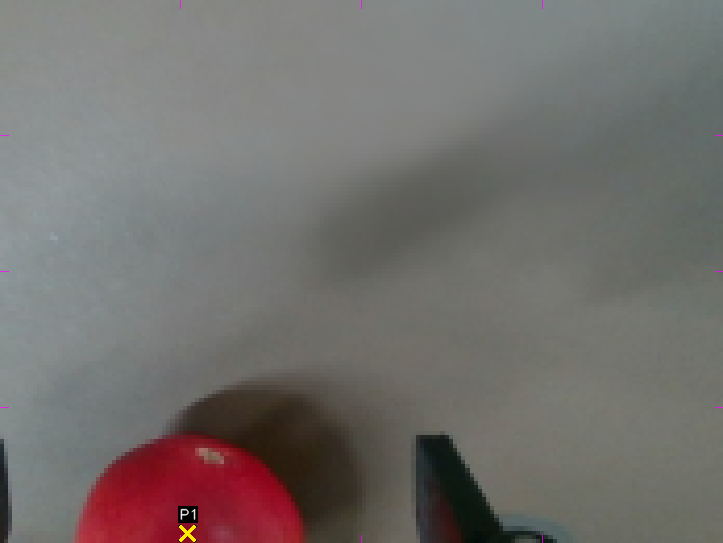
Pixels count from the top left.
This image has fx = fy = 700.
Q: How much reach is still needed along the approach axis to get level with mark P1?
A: 3.5 centimeters.
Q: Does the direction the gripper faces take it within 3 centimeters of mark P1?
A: No.
